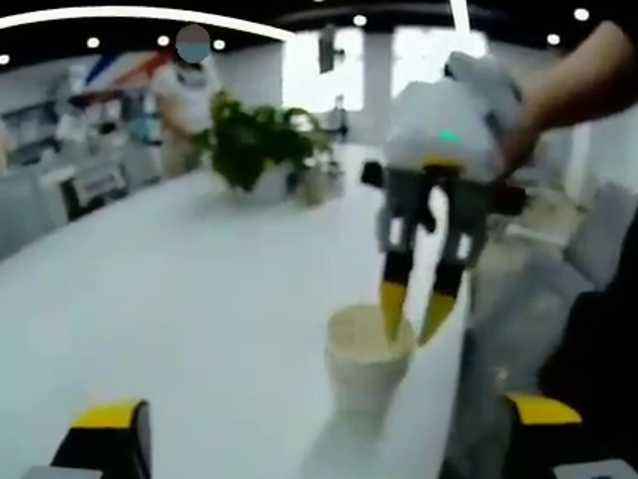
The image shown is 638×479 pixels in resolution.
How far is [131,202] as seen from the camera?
1044mm

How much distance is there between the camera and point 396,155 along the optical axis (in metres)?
0.181

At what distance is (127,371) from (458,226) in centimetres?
40.7

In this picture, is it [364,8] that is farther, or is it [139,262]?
[364,8]

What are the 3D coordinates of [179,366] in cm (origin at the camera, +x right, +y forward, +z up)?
(-17.5, 35.1, -15.6)

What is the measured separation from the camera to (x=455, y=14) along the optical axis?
3.619 m

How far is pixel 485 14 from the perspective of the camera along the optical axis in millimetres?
3489

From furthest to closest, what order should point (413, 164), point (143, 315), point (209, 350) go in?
point (143, 315) > point (209, 350) > point (413, 164)

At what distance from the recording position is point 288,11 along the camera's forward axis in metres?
4.494

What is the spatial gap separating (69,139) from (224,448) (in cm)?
450.9

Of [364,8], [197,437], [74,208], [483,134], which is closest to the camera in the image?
[483,134]

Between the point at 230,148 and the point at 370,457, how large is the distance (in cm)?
76.1

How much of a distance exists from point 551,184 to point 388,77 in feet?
10.470

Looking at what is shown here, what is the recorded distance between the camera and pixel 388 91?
5.014m

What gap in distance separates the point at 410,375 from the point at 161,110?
1.629 m

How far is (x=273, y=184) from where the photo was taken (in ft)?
2.934

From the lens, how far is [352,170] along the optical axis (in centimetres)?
130.6

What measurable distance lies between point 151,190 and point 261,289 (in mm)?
945

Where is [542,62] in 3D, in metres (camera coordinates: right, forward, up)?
(3.594, 3.668, 2.968)

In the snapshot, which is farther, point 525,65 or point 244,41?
point 244,41

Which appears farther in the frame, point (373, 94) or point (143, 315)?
point (373, 94)

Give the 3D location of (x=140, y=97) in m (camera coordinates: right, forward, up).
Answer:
(-3.002, 4.464, 2.487)

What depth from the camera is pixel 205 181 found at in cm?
124.7
